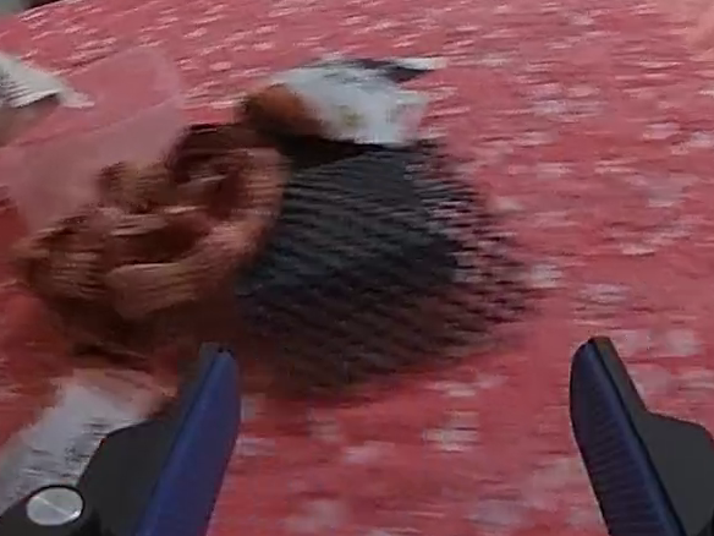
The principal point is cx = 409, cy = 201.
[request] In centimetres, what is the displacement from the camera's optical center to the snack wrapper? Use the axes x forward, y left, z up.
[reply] [28.8, 2.1, 3.2]
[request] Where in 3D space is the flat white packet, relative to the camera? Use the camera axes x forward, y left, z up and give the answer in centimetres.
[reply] [18.3, 9.6, -6.9]
